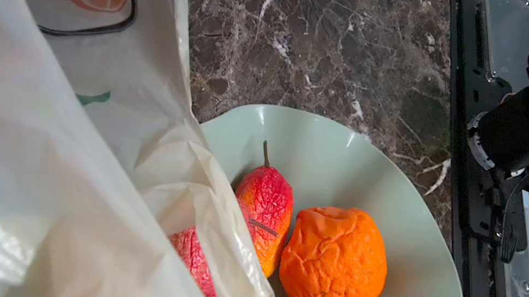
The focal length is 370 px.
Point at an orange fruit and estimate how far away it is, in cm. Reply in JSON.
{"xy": [333, 259], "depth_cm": 21.6}
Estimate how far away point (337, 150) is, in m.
0.259
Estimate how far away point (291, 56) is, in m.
0.347
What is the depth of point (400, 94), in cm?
38.0
